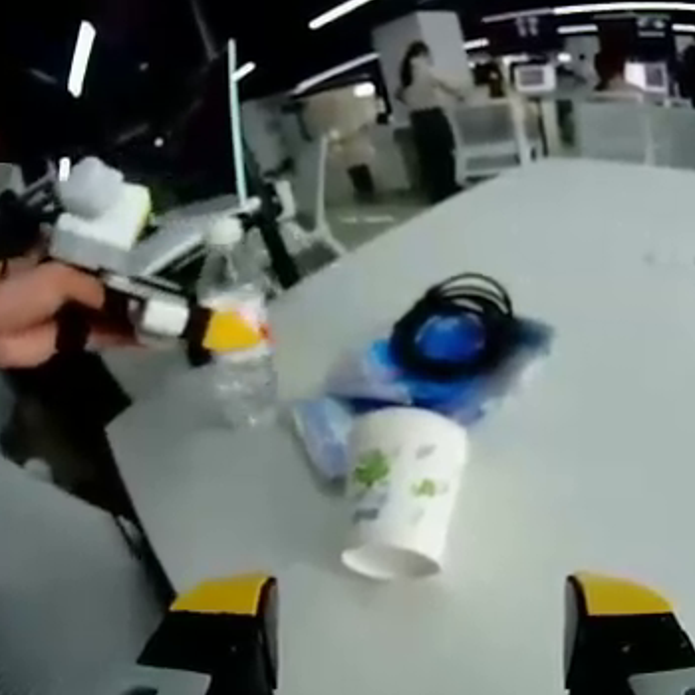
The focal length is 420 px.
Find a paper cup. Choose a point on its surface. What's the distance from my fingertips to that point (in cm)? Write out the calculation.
Where the fingertips would meet: at (442, 563), depth ≈ 12.8 cm
Paper cup: at (408, 463), depth ≈ 21.8 cm
Forward = object depth − fingertip depth = 21.8 − 12.8 = 9.0 cm
Right of the fingertips ≈ -1.1 cm
Down from the fingertips ≈ -1.8 cm
Straight-line distance = √(forward² + right² + down²) = √(9.0² + (-1.1)² + (-1.8)²) = 9.2 cm
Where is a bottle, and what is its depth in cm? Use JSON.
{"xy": [235, 282], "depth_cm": 30.7}
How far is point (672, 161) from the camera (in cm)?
79.6
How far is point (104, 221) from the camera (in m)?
0.22
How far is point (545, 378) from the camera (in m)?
0.33
